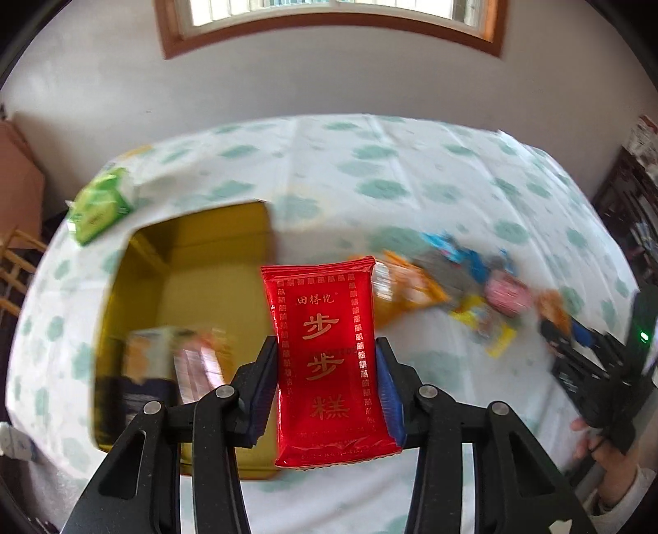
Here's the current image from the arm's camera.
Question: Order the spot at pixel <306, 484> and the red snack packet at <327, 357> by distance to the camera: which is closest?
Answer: the red snack packet at <327, 357>

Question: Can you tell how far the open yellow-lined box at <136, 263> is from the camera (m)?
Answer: ~0.232 m

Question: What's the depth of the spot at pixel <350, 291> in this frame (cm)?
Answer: ~12.4 cm

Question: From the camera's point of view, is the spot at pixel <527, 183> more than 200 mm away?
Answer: yep

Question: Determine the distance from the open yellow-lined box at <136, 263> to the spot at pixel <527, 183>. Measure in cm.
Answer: ~64.2 cm

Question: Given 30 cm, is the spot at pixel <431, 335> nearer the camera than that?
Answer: yep

